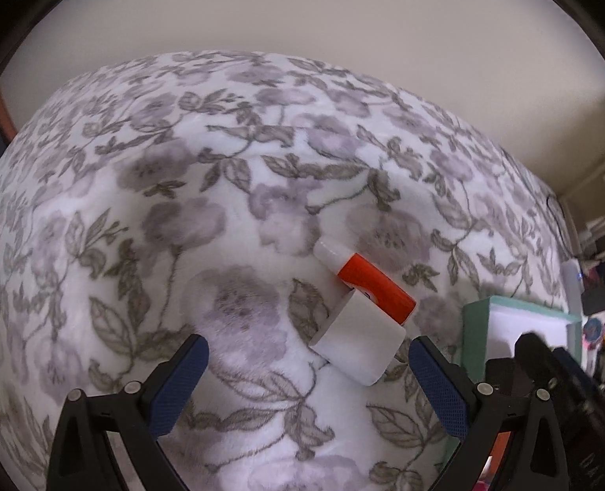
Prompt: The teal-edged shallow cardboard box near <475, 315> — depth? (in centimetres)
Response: 14.5 centimetres.

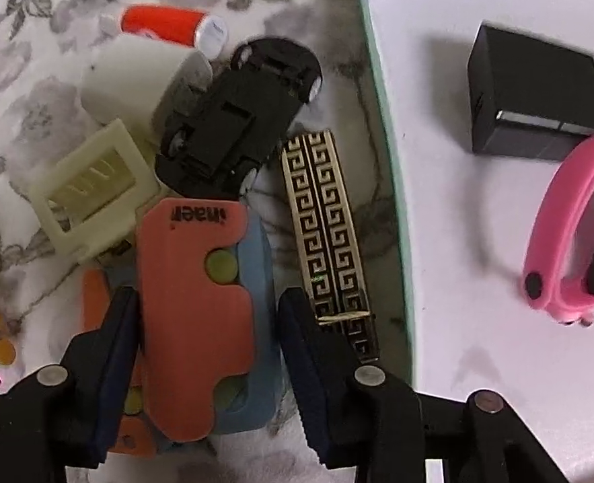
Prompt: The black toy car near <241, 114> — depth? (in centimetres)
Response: 13.7 centimetres.

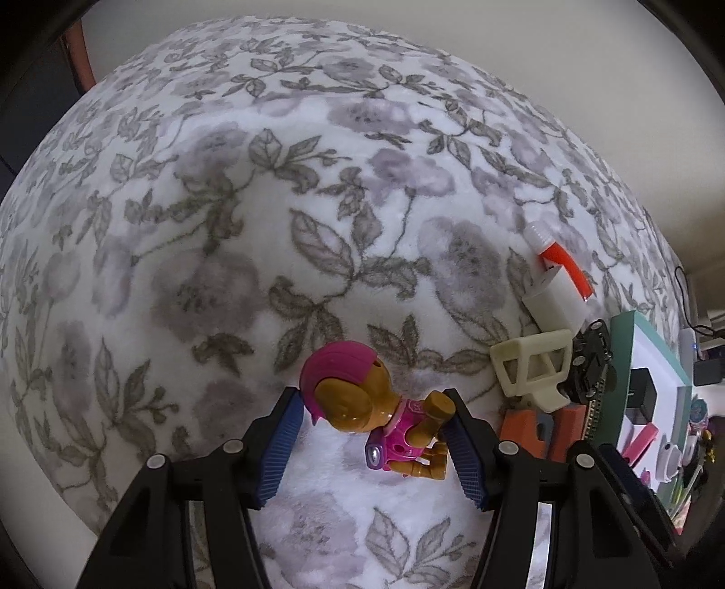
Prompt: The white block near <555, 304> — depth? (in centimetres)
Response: 15.2 centimetres.

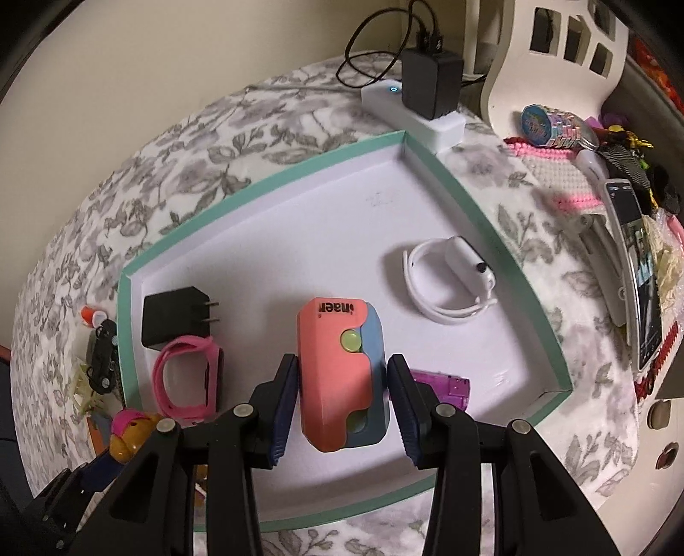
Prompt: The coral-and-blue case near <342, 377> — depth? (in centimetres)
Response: 10.6 centimetres.

